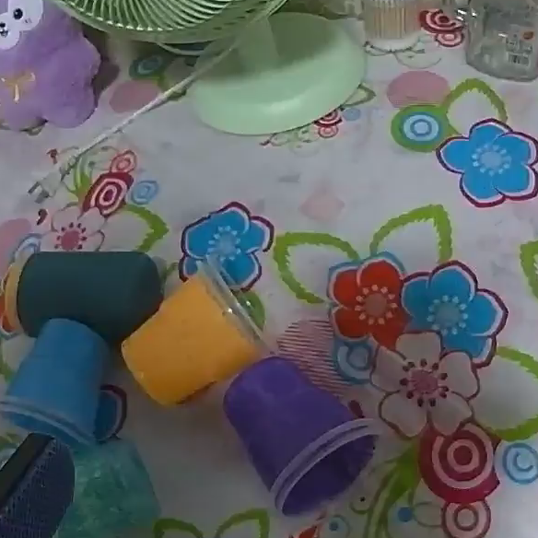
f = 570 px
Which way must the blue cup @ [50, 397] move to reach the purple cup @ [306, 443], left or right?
right
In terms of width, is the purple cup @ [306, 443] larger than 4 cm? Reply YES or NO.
YES
